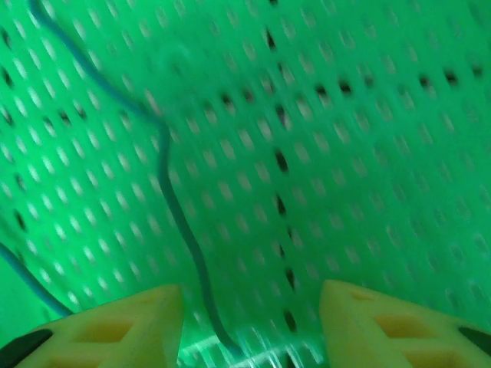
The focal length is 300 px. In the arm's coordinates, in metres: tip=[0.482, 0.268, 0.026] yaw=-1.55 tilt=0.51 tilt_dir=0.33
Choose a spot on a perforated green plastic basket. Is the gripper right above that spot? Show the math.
Perforated green plastic basket: at (330, 120)
Going straight down, the gripper lands at: (254, 294)
Error right in the picture ≈ 0.025 m
Error up in the picture ≈ 0.054 m
Picture right, in the arm's axes = (cos(yaw), sin(yaw)) = (cos(-1.55), sin(-1.55)) = (0.021, -1.000)
Picture up, in the arm's axes = (-sin(yaw), cos(yaw)) = (1.000, 0.021)
Move = error right * picture right + error up * picture up = 0.025 * (0.021, -1.000) + 0.054 * (1.000, 0.021) = (0.055, -0.024) m
Target = tip + move = (0.482, 0.268) + (0.055, -0.024) = (0.537, 0.244) m
Distance to move = sqrt(0.055^2 + (-0.024)^2) = 0.060 m
Lined up (within 0.02 m)? 0.060 >= 0.02, so no
